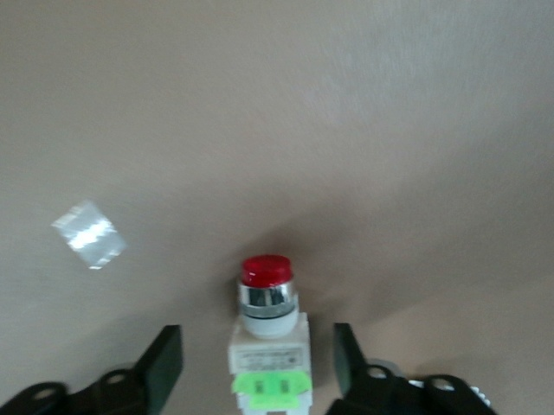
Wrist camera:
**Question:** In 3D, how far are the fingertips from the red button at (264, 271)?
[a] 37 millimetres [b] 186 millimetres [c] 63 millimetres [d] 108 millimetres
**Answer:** a

